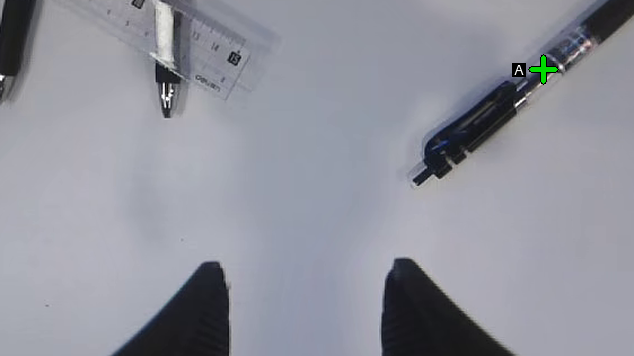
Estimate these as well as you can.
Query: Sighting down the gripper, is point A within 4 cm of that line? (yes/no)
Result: no
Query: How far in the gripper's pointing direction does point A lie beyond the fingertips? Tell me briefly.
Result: About 12.3 cm.
